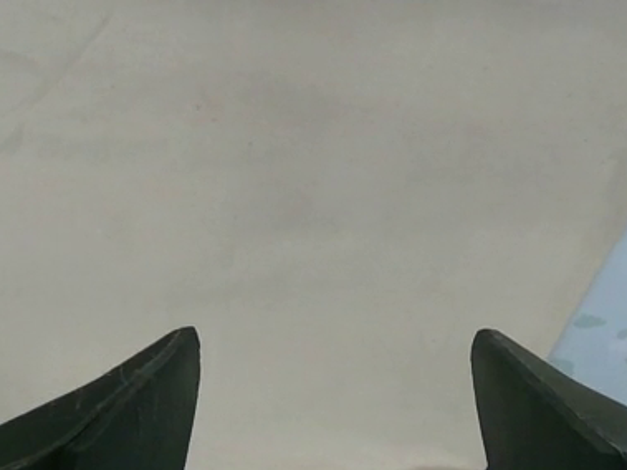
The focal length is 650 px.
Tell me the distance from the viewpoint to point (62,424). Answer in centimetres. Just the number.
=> 9
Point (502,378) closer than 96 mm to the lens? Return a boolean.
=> false
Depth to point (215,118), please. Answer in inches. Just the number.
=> 10
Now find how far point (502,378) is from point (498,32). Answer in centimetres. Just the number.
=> 13
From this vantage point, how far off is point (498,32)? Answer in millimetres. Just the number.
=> 213
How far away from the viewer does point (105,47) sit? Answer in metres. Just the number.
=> 0.23
